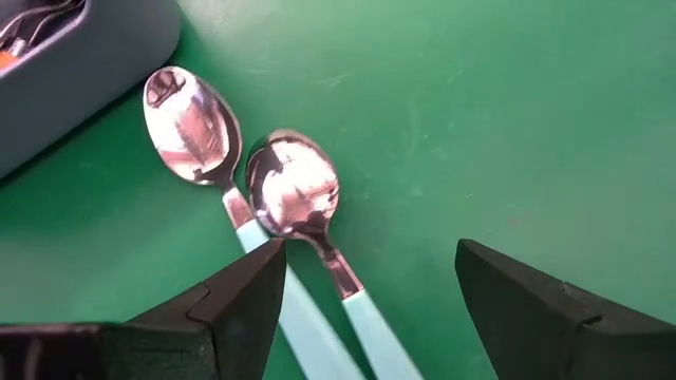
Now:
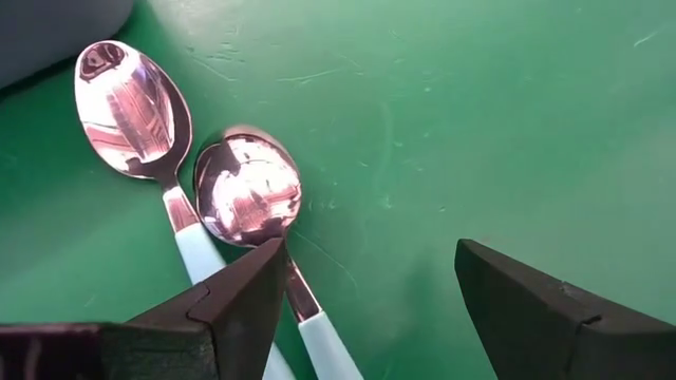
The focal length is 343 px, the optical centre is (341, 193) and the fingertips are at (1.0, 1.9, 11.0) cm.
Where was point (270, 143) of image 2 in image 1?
[307, 143]
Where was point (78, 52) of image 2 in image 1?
[143, 80]
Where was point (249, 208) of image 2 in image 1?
[295, 203]
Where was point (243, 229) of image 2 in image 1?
[291, 222]
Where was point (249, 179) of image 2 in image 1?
[292, 177]
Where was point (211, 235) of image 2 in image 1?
[266, 229]
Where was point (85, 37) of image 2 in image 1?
[145, 64]
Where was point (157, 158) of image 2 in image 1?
[215, 167]
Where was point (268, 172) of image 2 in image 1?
[308, 169]
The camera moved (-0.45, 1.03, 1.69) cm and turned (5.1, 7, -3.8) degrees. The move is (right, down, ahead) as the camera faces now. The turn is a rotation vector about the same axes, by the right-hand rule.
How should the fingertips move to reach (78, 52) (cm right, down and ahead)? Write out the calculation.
Match in image 1: (143, 80)
Lens distortion: small
Without the rotation = (143, 80) rotated by (-5.1, -7, 3.8) degrees = (97, 90)
Shift in y = 90 - 52 = 38 px
Pixels from centre = 90 - 193 = -103 px
Depth = (focal length · move down - pixels from centre · move ahead) / shift = (343 · 1.03 - (-103) · 1.69) / 38 = (353.29 - (-174.07)) / 38 = 527.36 / 38 = 13.9 cm
Right of the camera ≈ -10.8 cm
Down from the camera ≈ -5.8 cm
From the fingertips = (right, down, depth) - fingertips = (-10.8, -5.8, 13.9) - (1.0, 1.9, 11.0) = (-11.8, -7.7, 2.9) cm
Between the fingers? no
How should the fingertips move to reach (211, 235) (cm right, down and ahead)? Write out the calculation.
Match in image 1: (266, 229)
Lens distortion: small
Without the rotation = (266, 229) rotated by (-5.1, -7, 3.8) degrees = (216, 255)
Shift in y = 255 - 235 = 20 px
Pixels from centre = 255 - 193 = 62 px
Depth = (focal length · move down - pixels from centre · move ahead) / shift = (343 · 1.03 - 62 · 1.69) / 20 = (353.29 - 104.78) / 20 = 248.51 / 20 = 12.4 cm
Right of the camera = (x - centre x) · depth / focal length = (211 - 341) · 12.4 / 343 = -4.7 cm
Down from the camera = (y - centre y) · depth / focal length = (235 - 193) · 12.4 / 343 = 1.5 cm
From the fingertips = (right, down, depth) - fingertips = (-4.7, 1.5, 12.4) - (1.0, 1.9, 11.0) = (-5.7, -0.4, 1.4) cm
Between the fingers? no
